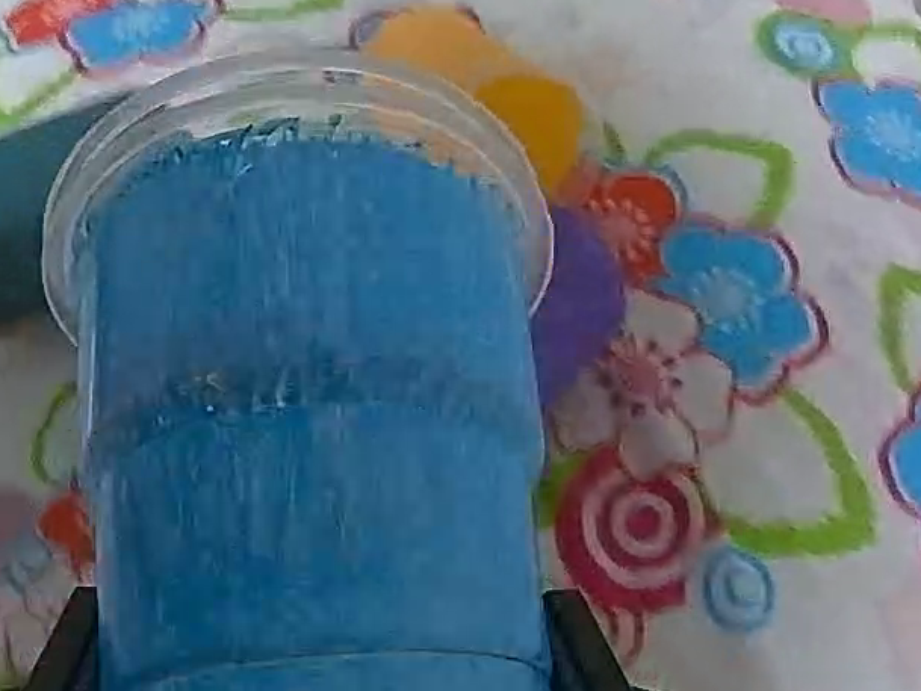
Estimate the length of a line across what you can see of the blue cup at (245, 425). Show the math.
Physical size ≈ 5.5 cm
Edge pixels: (84, 426), (541, 424)
Apparent size = √((541 - 84)² + (426 - 424)²) = 457 px
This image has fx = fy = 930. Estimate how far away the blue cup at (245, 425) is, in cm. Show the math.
Depth = focal length · physical size / apparent size = 930 · 5.5 / 457 = 11.2 cm
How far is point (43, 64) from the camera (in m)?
0.422
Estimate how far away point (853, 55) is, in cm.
38.7
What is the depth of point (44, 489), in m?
0.295
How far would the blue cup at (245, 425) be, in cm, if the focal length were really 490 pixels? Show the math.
Depth = focal length · physical size / apparent size = 490 · 5.5 / 457 = 5.9 cm
